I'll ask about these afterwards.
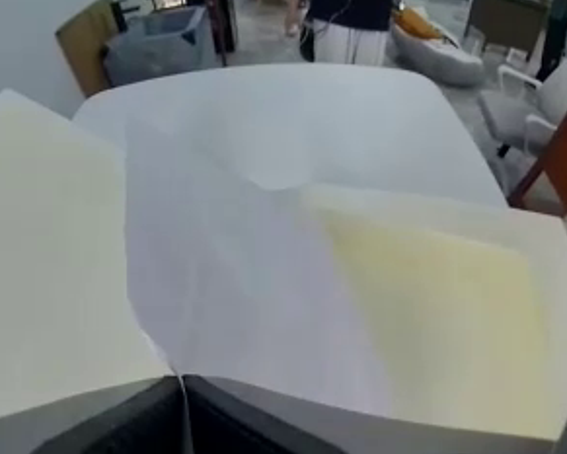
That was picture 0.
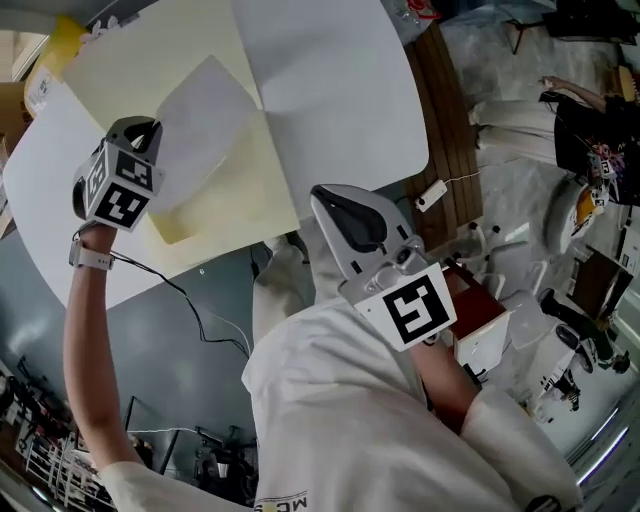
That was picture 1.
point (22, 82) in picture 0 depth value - 0.71 m
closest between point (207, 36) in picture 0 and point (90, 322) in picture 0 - point (90, 322) in picture 0
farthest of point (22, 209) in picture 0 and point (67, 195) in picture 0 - point (67, 195) in picture 0
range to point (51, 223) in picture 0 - 0.15 m
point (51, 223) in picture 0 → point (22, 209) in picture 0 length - 0.02 m
